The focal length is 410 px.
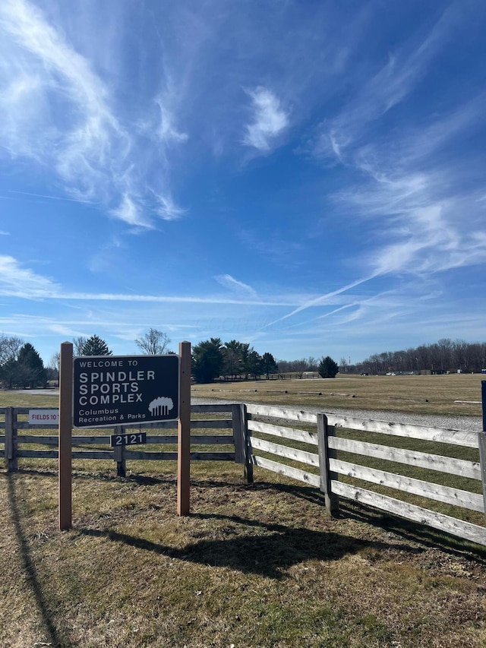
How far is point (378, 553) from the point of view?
4.37 m

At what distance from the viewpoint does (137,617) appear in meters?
3.30

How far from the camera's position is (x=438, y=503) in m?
6.03

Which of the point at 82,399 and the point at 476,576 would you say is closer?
the point at 476,576

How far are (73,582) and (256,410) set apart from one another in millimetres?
4040

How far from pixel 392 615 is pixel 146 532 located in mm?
3051

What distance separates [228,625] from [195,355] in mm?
67241

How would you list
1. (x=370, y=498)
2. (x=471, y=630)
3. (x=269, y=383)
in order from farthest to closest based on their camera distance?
(x=269, y=383)
(x=370, y=498)
(x=471, y=630)

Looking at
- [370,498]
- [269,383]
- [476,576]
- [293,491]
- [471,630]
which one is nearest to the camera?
[471,630]

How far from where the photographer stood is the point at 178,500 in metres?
5.74

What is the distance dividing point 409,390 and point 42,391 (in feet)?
140

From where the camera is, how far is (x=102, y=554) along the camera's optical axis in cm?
455

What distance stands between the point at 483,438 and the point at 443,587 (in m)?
1.36

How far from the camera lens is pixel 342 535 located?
4.89 metres

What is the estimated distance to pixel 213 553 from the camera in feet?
14.7

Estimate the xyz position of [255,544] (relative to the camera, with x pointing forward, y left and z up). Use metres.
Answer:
(4.68, -0.14, -2.52)

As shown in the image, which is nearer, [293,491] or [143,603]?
[143,603]

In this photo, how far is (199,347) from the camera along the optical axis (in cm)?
7119

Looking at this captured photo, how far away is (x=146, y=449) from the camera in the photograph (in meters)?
10.6

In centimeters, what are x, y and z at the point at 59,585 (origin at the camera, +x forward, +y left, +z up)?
(390, 175, -249)

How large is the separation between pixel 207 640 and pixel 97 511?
11.5 feet

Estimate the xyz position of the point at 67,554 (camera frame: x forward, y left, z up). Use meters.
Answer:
(4.59, 1.97, -2.60)
